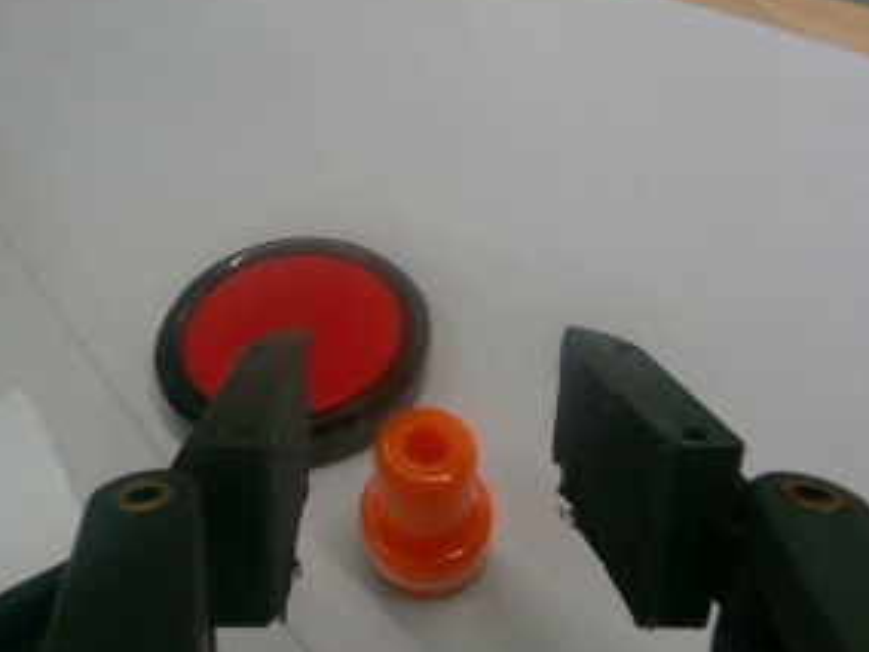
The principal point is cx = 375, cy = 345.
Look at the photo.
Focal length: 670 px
Q: The camera defines the axes x right, y down, z forward. What's the position of the orange plastic stamp relative to it in cm?
A: [0.9, 2.9, 11.8]
